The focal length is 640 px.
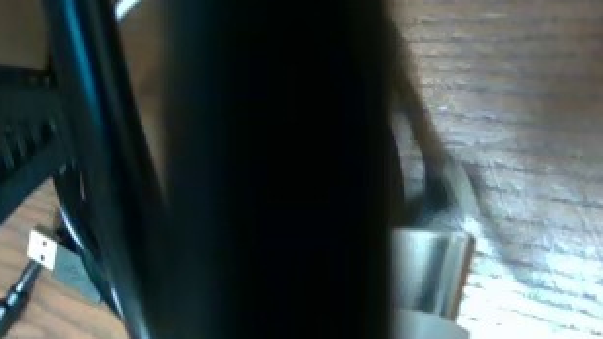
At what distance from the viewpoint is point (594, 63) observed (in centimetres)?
13.1

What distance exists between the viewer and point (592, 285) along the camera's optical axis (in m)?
0.138

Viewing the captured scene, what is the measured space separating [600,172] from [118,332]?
0.157m

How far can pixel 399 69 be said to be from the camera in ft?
0.490

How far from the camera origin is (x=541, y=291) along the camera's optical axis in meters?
0.143

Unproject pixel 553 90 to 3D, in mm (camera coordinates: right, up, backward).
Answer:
(51, 16, -135)

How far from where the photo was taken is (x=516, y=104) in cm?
13.9

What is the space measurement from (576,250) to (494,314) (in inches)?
0.94

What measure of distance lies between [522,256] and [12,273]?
185 mm

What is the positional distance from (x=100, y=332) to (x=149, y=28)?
4.22 inches

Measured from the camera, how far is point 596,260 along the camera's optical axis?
5.38 inches

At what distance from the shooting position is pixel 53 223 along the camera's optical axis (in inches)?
8.51

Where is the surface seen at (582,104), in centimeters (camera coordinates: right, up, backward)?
(5.6, 1.3, -13.3)

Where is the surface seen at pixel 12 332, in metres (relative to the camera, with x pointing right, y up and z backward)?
(-0.116, -0.065, -0.241)

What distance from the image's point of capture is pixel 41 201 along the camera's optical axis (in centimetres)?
21.7

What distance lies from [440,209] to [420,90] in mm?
28

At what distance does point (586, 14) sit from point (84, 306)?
0.581ft

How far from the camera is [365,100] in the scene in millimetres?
152
